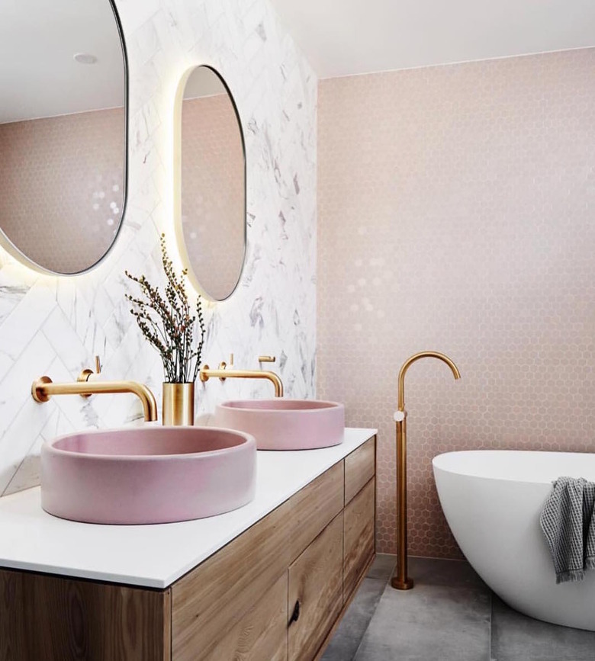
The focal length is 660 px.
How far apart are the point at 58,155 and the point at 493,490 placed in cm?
193

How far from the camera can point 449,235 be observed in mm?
3332

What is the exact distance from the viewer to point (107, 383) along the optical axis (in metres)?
1.37

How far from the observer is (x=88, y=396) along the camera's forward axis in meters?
1.58

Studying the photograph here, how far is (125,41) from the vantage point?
1686mm

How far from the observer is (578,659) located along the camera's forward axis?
229cm

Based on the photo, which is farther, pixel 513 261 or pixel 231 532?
pixel 513 261

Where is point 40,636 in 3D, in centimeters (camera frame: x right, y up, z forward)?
(-36, -43, 93)

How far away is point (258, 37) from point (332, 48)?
0.68 meters

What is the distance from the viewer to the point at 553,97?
3.20m

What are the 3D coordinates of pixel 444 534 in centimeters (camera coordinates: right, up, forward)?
(74, -103, 331)

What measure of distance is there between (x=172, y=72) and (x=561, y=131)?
81.6 inches

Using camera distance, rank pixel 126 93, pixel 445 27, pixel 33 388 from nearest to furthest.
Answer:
pixel 33 388 → pixel 126 93 → pixel 445 27

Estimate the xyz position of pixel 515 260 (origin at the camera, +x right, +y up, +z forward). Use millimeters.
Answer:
(1068, 344, 3232)

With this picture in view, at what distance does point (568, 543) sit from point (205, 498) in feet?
5.58

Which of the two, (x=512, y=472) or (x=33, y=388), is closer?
(x=33, y=388)

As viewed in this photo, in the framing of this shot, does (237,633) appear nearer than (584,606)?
Yes

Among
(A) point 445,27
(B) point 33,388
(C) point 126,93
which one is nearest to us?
(B) point 33,388

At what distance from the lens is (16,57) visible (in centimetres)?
134

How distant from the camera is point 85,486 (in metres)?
1.10

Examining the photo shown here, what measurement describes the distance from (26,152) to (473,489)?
1996 mm

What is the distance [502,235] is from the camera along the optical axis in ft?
10.7

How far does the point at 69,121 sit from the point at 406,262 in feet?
7.13
